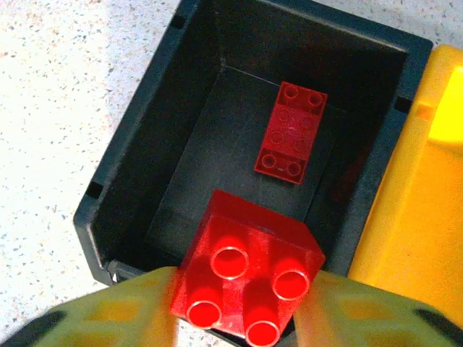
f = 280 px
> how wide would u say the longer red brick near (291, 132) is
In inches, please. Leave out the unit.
1.2
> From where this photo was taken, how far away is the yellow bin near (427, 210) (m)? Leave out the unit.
0.192
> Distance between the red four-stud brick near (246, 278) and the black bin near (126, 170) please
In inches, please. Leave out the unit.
3.5
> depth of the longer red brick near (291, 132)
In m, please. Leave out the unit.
0.184
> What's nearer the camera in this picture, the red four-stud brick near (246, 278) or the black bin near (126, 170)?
red four-stud brick
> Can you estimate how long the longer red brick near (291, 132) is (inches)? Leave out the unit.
2.4
